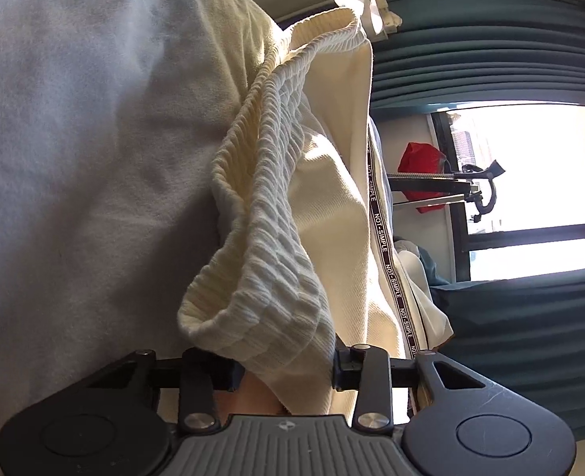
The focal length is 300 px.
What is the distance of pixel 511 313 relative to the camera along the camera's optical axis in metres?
1.320

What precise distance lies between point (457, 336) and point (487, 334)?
0.189 m

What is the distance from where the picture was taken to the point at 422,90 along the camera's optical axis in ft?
4.565

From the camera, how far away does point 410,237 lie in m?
1.627

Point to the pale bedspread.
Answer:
[65,184]

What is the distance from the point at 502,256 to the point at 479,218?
67.3 cm

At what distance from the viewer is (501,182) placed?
148.4cm

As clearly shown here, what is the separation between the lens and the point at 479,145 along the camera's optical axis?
4.913ft

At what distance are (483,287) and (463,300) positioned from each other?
5.50 inches

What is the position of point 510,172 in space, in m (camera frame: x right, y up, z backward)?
(1.326, 0.433, -1.442)

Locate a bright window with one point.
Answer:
[524, 176]

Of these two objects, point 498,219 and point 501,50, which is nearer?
point 501,50

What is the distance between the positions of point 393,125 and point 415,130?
5.11 inches

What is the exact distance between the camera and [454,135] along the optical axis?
154.8cm

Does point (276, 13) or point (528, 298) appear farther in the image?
point (276, 13)

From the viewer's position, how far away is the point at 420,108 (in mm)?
1416

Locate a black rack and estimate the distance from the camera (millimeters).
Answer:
[444, 184], 869 millimeters

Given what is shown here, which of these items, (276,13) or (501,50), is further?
(276,13)

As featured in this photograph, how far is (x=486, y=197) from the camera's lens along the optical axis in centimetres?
116.4

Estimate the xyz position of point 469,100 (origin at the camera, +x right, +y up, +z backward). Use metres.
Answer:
(0.942, 0.754, -1.271)
